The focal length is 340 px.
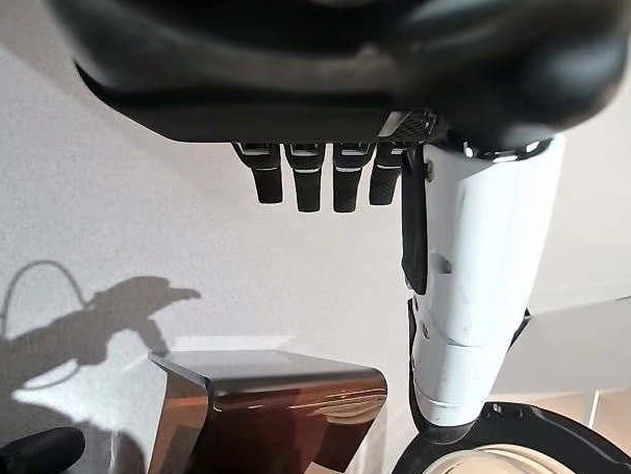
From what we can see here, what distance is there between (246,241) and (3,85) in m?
0.537

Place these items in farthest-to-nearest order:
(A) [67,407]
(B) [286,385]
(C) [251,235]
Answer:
1. (C) [251,235]
2. (A) [67,407]
3. (B) [286,385]

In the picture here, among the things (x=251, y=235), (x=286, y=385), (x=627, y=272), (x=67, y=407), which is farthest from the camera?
(x=627, y=272)

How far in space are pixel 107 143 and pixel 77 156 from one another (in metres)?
0.066

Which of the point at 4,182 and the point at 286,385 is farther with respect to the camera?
the point at 4,182

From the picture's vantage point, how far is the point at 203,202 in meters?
0.797

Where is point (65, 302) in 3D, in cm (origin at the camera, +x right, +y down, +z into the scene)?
(-42.4, 11.1, 58.3)

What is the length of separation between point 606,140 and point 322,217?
1.342 meters

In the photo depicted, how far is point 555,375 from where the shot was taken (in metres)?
1.078

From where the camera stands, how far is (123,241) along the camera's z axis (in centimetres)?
66.8

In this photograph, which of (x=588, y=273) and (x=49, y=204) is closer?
(x=49, y=204)

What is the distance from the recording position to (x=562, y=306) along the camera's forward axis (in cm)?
159.1

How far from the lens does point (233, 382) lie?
1.182 ft

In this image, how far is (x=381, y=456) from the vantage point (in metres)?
0.877

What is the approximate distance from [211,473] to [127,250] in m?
0.460

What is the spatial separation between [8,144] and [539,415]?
0.980 meters

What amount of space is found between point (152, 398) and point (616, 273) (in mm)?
1868

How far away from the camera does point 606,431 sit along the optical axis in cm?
76.7

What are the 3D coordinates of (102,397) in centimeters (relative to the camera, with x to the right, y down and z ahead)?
(-35.5, 26.7, 57.4)

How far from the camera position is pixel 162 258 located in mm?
702

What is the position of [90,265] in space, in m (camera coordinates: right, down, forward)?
(-0.408, 0.050, 0.621)

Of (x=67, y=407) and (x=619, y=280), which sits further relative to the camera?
(x=619, y=280)

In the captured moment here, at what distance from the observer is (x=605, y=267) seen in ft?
4.829
